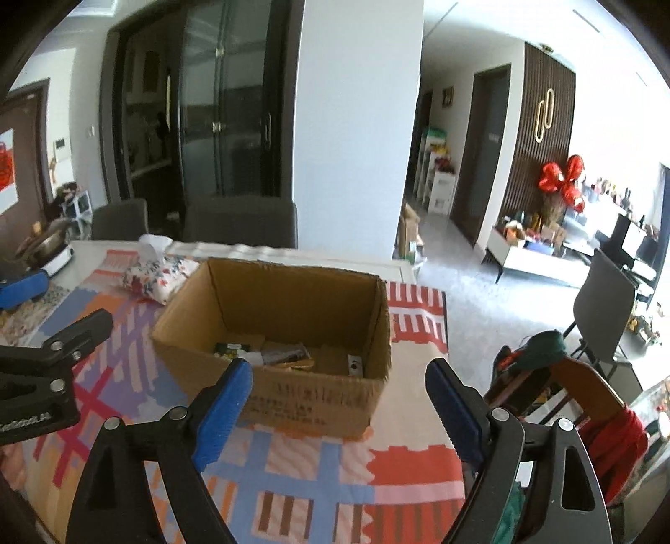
1. Now determine: the spot at pixel column 199, row 124 or the spot at pixel column 390, row 410, which is farther from the camera?
The spot at pixel column 199, row 124
2. Roughly how much farther back than the spot at pixel column 372, row 349 is the spot at pixel column 153, row 229, in inches?
63.3 inches
3. For the log: distance between the spot at pixel column 552, row 275 and the spot at pixel column 418, row 320, in inches?
92.1 inches
4. Tell me the distance between the spot at pixel column 199, row 124 and the spot at pixel column 390, row 410. (in inches)
66.4 inches
5. Quick one: depth of the spot at pixel column 418, row 320, in inches?
18.3 inches
